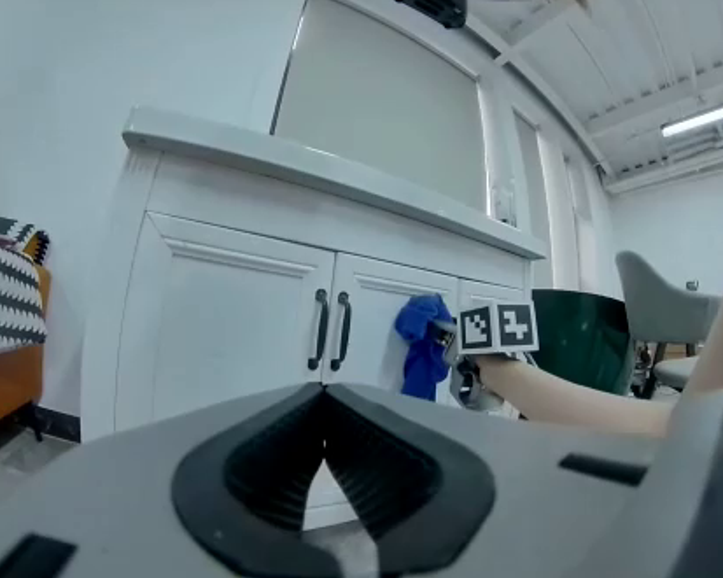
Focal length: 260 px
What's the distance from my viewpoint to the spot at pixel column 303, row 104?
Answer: Its depth is about 1.047 m.
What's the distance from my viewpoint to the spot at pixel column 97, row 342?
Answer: Its depth is about 0.238 m.
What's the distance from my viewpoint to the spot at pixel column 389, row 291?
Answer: Its depth is about 0.470 m.
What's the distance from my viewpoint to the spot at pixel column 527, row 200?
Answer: Its depth is about 1.756 m.
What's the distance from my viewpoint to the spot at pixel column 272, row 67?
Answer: Its depth is about 0.856 m.
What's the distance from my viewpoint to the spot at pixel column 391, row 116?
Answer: Its depth is about 1.317 m.
